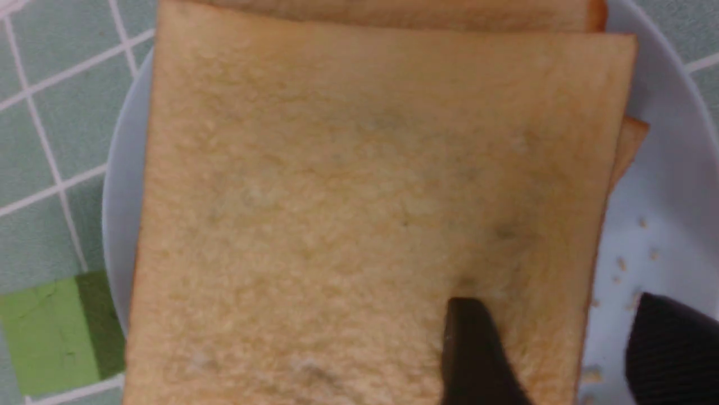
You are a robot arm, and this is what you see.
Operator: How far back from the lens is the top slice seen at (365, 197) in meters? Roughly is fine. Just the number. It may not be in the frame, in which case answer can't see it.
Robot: 0.11
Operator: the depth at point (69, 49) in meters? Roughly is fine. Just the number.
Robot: 0.19
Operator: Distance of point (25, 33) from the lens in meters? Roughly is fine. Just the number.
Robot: 0.20
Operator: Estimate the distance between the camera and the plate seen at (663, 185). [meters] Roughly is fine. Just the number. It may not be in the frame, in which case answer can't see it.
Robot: 0.14
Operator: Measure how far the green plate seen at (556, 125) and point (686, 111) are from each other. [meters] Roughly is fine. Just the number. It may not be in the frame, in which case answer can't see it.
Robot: can't see it
